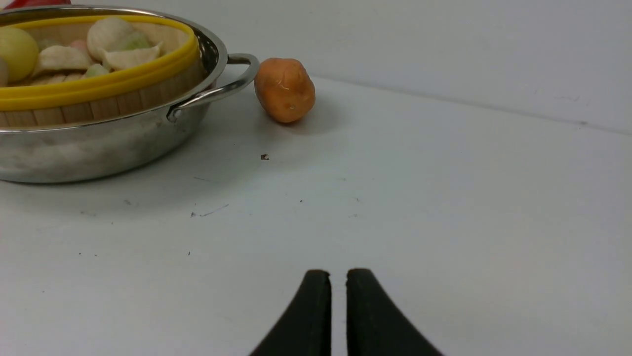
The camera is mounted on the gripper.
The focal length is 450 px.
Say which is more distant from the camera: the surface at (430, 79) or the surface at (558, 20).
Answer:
the surface at (430, 79)
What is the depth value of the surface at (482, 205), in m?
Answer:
about 0.397 m
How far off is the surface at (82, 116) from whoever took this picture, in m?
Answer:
about 0.339 m
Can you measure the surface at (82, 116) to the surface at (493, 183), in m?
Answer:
about 0.356 m
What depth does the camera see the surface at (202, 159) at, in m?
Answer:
about 0.423 m
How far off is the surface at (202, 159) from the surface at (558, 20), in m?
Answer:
about 0.406 m
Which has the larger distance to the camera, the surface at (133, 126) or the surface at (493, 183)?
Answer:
the surface at (493, 183)
